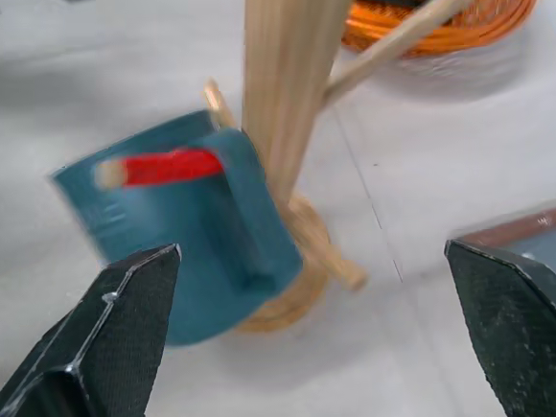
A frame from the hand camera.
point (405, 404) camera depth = 259 mm
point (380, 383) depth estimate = 263 mm
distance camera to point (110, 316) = 65 mm
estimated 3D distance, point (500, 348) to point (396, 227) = 242 mm
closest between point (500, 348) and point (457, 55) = point (500, 348)
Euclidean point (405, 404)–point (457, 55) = 319 mm
